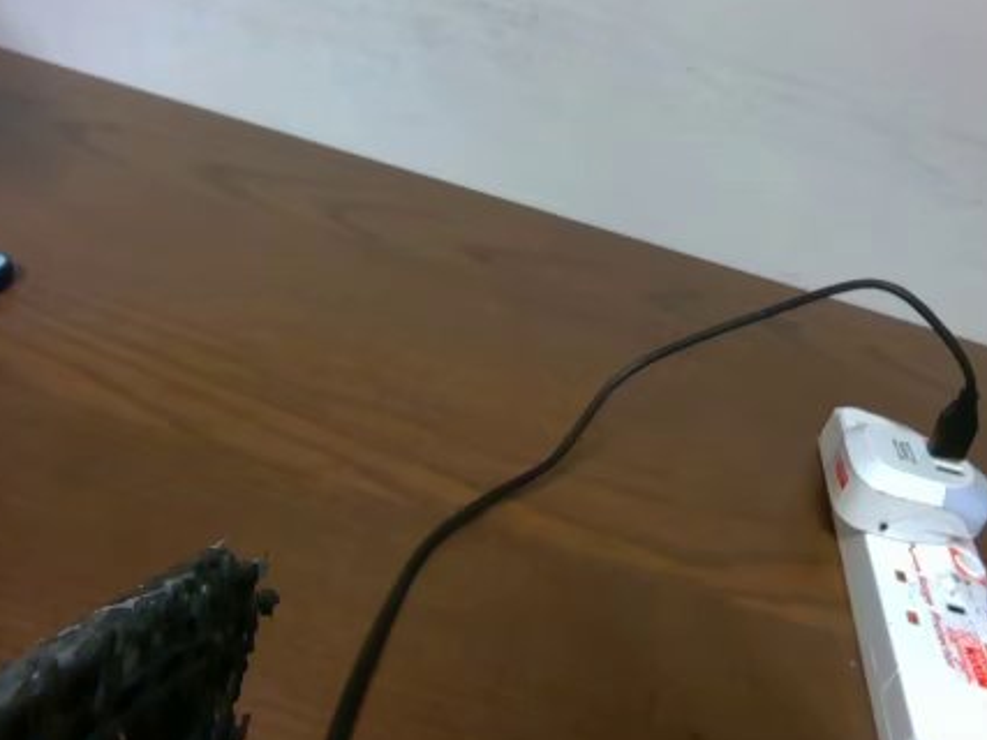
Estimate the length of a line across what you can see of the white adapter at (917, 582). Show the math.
Actual size ~ 6.3 cm
Opposite edges: (852, 595), (984, 570)
Size in the image = sqrt((984 - 852)**2 + (595 - 570)**2) = 134 px
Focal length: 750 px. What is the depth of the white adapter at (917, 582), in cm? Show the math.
Depth = focal length * actual size / size in the image = 750 * 6.3 / 134 = 35.3 cm
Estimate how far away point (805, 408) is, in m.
0.47
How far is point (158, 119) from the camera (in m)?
0.58
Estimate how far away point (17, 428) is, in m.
0.30
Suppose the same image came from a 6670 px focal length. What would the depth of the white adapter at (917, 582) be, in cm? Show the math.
Depth = focal length * actual size / size in the image = 6670 * 6.3 / 134 = 313.6 cm
